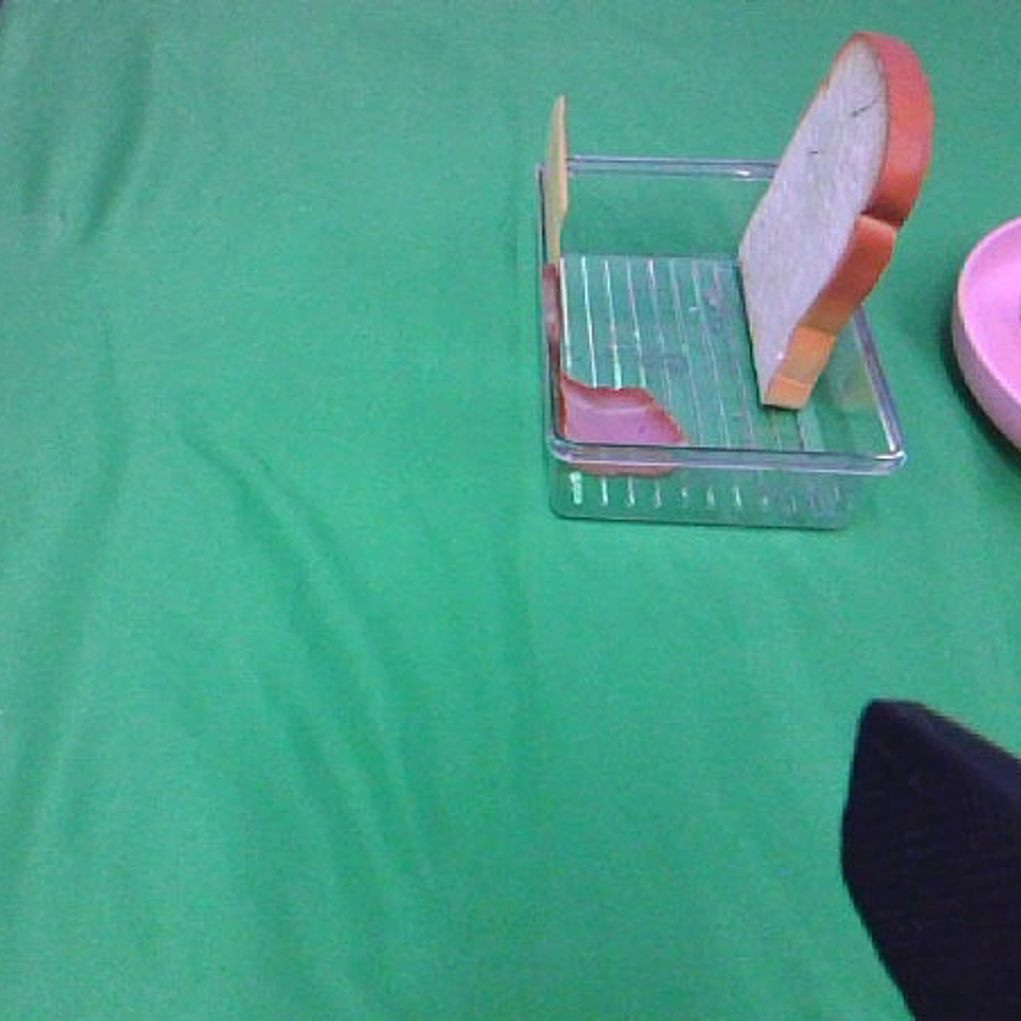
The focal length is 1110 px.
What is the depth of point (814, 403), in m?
0.500
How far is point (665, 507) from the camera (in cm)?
45.8
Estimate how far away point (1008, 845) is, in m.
0.094
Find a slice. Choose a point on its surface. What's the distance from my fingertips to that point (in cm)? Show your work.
Where the fingertips would meet: at (397, 785), depth ≈ 12.1 cm
Slice: at (816, 249), depth ≈ 46.0 cm
Ahead = object depth - fingertip depth = 46.0 - 12.1 = 33.9 cm
Right of the fingertips ≈ 17.2 cm
Down from the fingertips ≈ -13.1 cm
Straight-line distance = √(ahead² + right² + down²) = √(33.9² + 17.2² + (-13.1)²) = 40.2 cm
